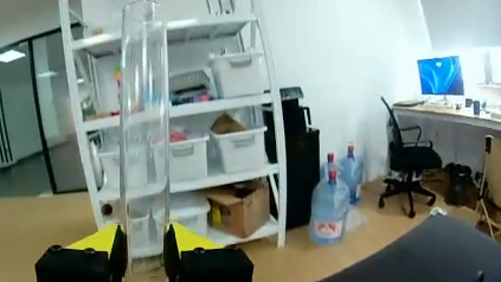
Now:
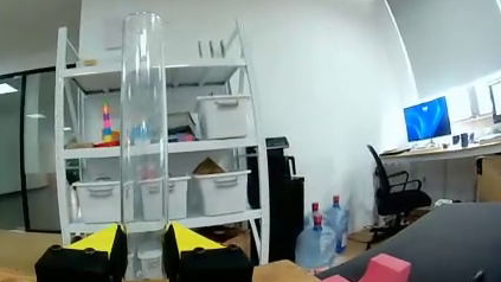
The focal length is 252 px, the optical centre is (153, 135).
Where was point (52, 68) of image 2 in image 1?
[58, 30]
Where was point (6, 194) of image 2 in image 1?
[29, 157]
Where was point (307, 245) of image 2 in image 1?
[322, 200]
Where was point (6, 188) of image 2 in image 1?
[28, 152]
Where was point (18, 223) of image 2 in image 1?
[45, 187]
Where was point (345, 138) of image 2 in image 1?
[359, 86]
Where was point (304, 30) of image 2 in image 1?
out of view
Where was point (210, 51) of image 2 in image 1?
[218, 4]
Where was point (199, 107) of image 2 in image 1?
[212, 65]
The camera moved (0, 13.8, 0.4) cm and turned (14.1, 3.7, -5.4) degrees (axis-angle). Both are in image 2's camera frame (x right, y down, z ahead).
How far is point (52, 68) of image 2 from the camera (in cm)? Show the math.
Same point in image 1: (58, 30)
Lens distortion: too large to triangulate
Estimated depth ≈ 321.5 cm
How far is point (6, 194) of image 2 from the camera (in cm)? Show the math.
Same point in image 1: (29, 157)
Lens distortion: too large to triangulate
Estimated depth ≈ 305.1 cm
